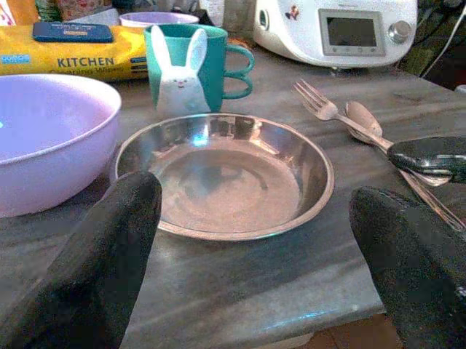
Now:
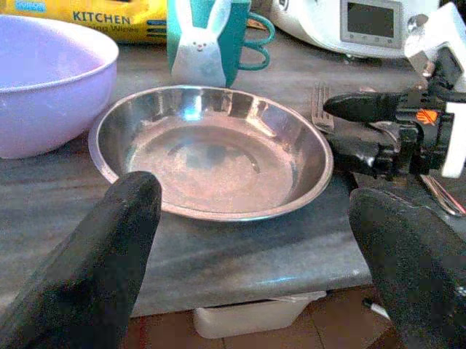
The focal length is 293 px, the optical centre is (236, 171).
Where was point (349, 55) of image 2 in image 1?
[334, 68]
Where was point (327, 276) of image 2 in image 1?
[325, 315]
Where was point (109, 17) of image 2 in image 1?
[93, 60]
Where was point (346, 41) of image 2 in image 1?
[330, 54]
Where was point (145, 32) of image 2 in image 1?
[130, 69]
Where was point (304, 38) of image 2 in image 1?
[289, 55]
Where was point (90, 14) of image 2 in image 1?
[74, 59]
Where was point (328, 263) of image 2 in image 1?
[326, 301]
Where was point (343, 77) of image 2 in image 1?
[330, 91]
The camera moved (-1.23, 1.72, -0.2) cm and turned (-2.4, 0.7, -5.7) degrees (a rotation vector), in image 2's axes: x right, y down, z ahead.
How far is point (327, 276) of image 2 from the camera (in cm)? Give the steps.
In image 1: (325, 315)
Lens distortion: small
With the camera's turn undone = (325, 315) rotated by (2.4, -0.7, 5.7) degrees = (306, 307)
Shift in y = 307 − 276 = 31 px
Pixels from centre = 307 − 171 = 136 px
Depth = (focal length × move down − pixels from centre × move ahead) / shift = (293 × 1.72 − 136 × (-0.2)) / 31 = (503.96 − (-27.2)) / 31 = 531.16 / 31 = 17.1 cm
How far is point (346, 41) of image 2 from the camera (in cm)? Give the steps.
In image 1: (330, 54)
Lens distortion: small
With the camera's turn undone = (330, 54) rotated by (2.4, -0.7, 5.7) degrees = (340, 50)
Shift in y = 50 − 41 = 9 px, too small to triangulate
Estimated depth ≈ 49.9 cm
